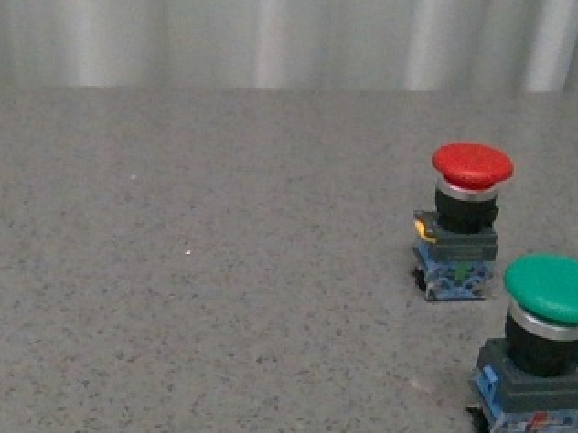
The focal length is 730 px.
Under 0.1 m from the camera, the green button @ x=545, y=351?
no
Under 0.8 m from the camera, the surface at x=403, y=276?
yes
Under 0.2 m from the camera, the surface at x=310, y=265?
no
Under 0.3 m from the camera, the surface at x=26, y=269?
no
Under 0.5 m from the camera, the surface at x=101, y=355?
yes
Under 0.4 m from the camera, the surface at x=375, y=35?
no
